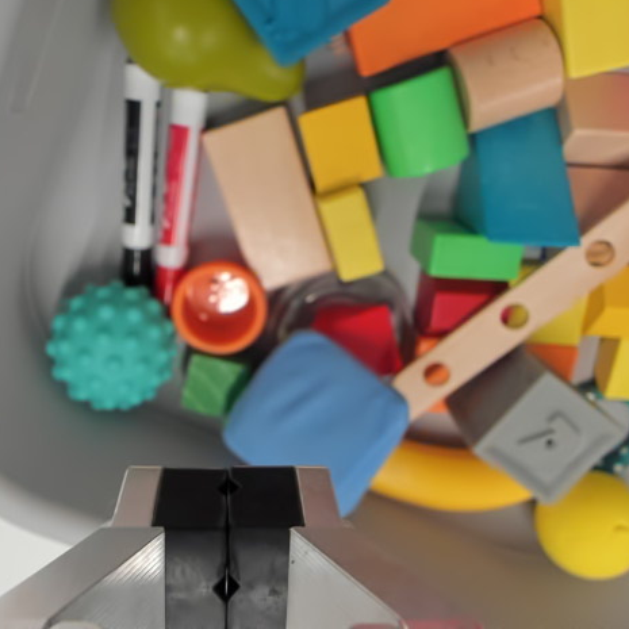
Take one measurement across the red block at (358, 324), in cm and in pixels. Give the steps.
Real size ≈ 4.4 cm
Endpoints: (333, 306), (399, 353)
Size in pixels = √((399 − 333)² + (353 − 306)²) = 81 px
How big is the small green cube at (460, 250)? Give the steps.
Real size ≈ 5.8 cm
Endpoints: (411, 245), (523, 257)
Size in pixels = √((523 − 411)² + (257 − 245)²) = 113 px
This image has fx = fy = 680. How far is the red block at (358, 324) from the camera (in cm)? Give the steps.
Distance from the camera = focal length × real size / size in pixels = 680 × 4.4 / 81 = 36.9 cm
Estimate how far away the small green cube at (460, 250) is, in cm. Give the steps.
Distance from the camera = focal length × real size / size in pixels = 680 × 5.8 / 113 = 34.9 cm
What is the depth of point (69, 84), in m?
0.327
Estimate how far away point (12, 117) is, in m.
0.282
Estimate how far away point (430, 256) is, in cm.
35.1
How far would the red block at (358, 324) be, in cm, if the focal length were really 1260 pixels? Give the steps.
Distance from the camera = focal length × real size / size in pixels = 1260 × 4.4 / 81 = 68.4 cm
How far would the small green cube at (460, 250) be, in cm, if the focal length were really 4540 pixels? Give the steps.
Distance from the camera = focal length × real size / size in pixels = 4540 × 5.8 / 113 = 233.0 cm
